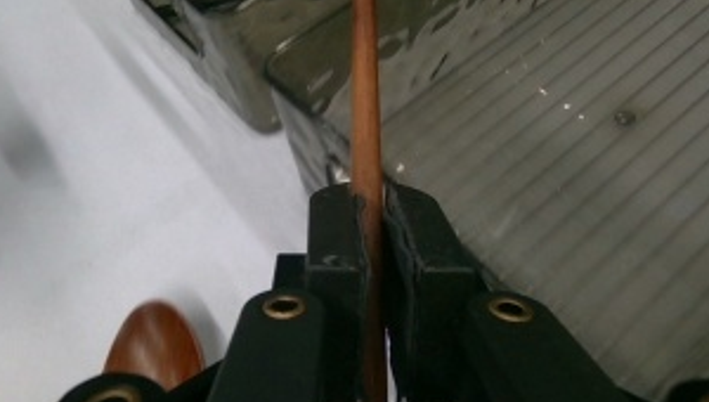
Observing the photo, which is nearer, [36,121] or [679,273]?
[679,273]

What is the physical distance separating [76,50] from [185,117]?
0.100 meters

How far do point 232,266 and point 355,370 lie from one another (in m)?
0.154

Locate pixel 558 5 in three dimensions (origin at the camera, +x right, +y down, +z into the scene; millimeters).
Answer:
(108, -104, 278)

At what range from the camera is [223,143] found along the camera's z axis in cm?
25.2

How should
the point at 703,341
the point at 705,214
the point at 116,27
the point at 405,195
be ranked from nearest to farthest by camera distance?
the point at 405,195 < the point at 703,341 < the point at 705,214 < the point at 116,27

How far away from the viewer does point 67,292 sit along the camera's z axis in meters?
0.219

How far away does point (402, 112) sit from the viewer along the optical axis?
0.250 metres

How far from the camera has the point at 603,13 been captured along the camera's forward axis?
272 mm

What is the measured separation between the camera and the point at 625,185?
0.221m

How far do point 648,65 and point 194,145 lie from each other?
0.223m

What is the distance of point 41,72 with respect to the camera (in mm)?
293

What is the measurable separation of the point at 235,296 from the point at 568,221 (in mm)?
139

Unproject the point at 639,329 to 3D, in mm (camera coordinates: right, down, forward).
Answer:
(101, 46, 191)

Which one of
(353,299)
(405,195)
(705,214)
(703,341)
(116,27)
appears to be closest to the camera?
(353,299)

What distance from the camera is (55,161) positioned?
25.7cm

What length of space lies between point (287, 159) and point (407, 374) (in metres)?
0.177

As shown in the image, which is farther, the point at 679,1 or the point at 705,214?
the point at 679,1

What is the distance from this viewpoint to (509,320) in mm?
67

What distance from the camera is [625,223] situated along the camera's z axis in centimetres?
21.2

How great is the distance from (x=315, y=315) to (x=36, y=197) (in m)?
0.239

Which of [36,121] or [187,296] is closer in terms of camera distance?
[187,296]

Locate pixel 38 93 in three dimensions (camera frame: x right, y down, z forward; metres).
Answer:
(-0.184, -0.063, 0.284)
